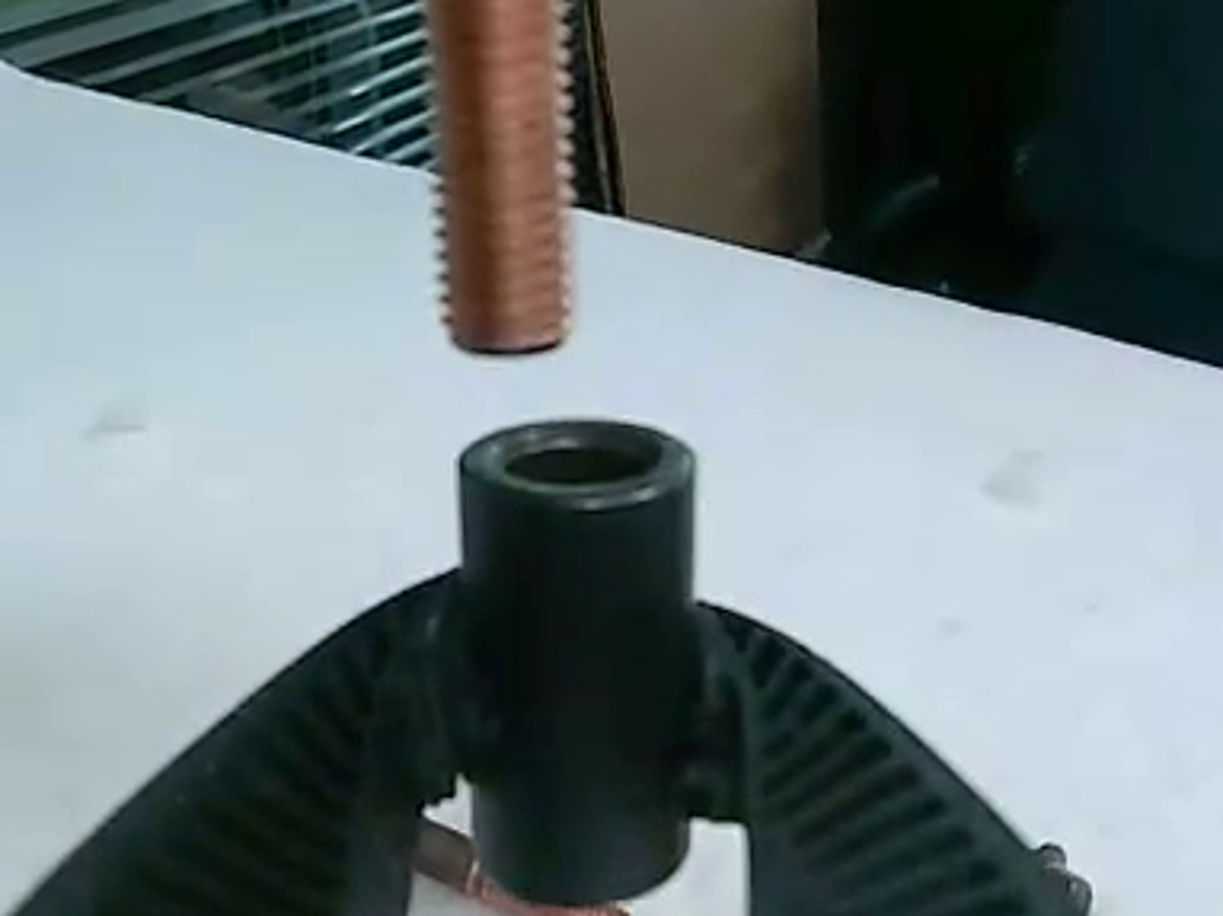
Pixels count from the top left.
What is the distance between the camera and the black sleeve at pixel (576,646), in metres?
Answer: Approximately 0.118 m.
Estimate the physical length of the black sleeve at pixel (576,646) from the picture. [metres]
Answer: around 0.042 m
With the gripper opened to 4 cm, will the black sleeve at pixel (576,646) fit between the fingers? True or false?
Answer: true
